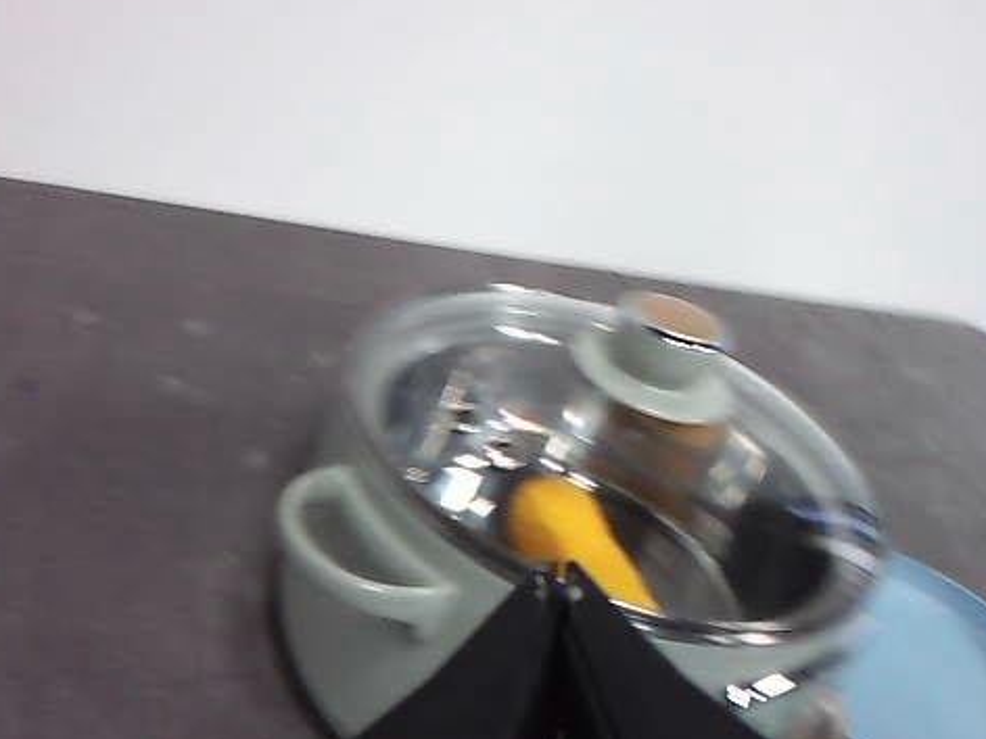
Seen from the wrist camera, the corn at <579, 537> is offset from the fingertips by 1.0 centimeters to the right.
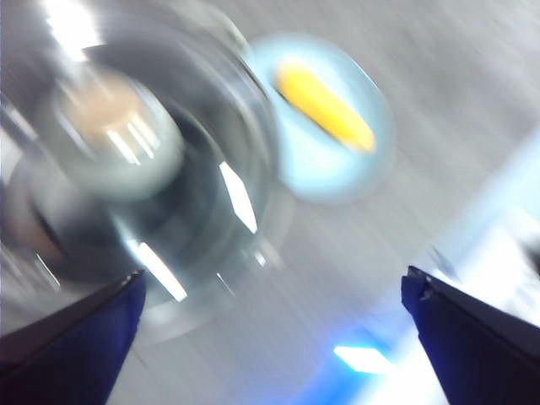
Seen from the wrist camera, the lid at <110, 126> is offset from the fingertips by 9.1 centimeters to the left.
